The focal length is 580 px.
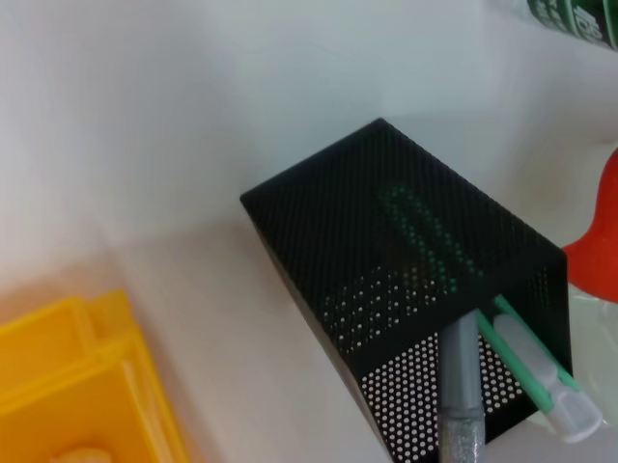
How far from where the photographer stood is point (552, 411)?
0.655ft

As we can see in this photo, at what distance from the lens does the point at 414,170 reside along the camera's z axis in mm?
222

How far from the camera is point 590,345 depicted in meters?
0.379

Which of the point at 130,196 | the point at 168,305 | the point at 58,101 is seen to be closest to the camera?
the point at 58,101

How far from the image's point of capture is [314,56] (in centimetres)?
22.6

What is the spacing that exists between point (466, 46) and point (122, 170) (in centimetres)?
15.1

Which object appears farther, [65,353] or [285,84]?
[285,84]

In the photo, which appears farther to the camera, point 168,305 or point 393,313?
point 168,305

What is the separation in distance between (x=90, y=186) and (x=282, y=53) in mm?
86

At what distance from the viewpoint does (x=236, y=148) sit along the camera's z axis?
0.232 meters

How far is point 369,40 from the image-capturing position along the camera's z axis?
232 mm

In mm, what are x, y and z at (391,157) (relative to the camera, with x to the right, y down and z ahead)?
(30, -30, 233)

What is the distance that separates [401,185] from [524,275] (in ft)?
0.205

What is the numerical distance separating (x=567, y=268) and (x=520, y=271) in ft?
0.045

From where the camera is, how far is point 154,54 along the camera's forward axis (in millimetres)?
201

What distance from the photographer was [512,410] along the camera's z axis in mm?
216

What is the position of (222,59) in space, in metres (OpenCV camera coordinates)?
(-0.033, -0.063, 0.212)
